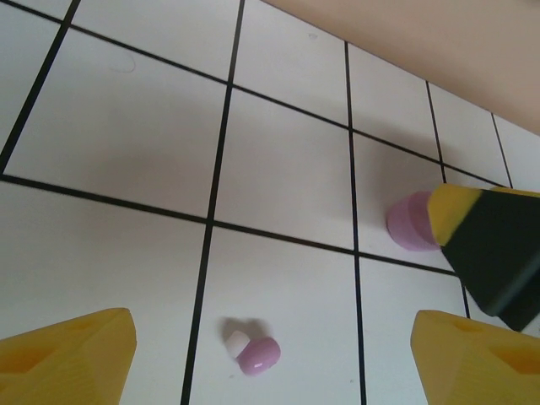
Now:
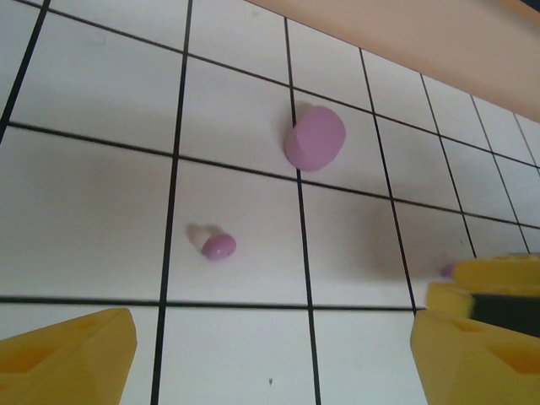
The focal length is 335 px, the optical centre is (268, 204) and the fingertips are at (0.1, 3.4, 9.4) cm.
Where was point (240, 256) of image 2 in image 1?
[284, 369]
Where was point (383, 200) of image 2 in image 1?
[452, 279]
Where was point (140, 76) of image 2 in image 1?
[173, 114]
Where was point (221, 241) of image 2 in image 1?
[262, 351]
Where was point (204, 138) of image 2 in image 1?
[246, 197]
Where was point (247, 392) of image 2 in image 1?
out of view
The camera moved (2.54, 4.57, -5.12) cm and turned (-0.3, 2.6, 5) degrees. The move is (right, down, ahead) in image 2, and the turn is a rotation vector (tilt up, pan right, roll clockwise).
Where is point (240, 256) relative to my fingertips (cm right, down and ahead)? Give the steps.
Same point in image 1: (284, 369)
Lens distortion: small
Corrected for the turn = (284, 369) rotated by (0.3, -2.6, -5) degrees = (283, 365)
Parallax in y = 365 − 256 = 109 px
Pixels from centre = 365 − 204 = 161 px
Depth = (focal length × move down − pixels from centre × move ahead) / parallax = (335 × 4.57 − 161 × (-5.12)) / 109 = (1530.95 − (-824.32)) / 109 = 2355.27 / 109 = 21.6 cm
Right of the camera = (x − centre x) × depth / focal length = (240 − 268) × 21.6 / 335 = -1.8 cm
Down from the camera = (y − centre y) × depth / focal length = (256 − 204) × 21.6 / 335 = 3.4 cm
From the fingertips = (right, down, depth) − fingertips = (-1.8, 3.4, 21.6) − (0.1, 3.4, 9.4) = (-1.9, 0.0, 12.2) cm
If I closed now, would that point be between the fingertips? no
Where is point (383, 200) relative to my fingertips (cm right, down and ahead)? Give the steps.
Same point in image 1: (452, 279)
Lens distortion: small
Corrected for the turn = (452, 279) rotated by (0.3, -2.6, -5) degrees = (438, 260)
Parallax in y = 260 − 200 = 60 px
Pixels from centre = 260 − 204 = 56 px
Depth = (focal length × move down − pixels from centre × move ahead) / parallax = (335 × 4.57 − 56 × (-5.12)) / 60 = (1530.95 − (-286.72)) / 60 = 1817.67 / 60 = 30.3 cm
Right of the camera = (x − centre x) × depth / focal length = (383 − 268) × 30.3 / 335 = 10.4 cm
Down from the camera = (y − centre y) × depth / focal length = (200 − 204) × 30.3 / 335 = -0.4 cm
From the fingertips = (right, down, depth) − fingertips = (10.4, -0.4, 30.3) − (0.1, 3.4, 9.4) = (10.3, -3.8, 20.9) cm
If I closed now, would that point be between the fingertips? no
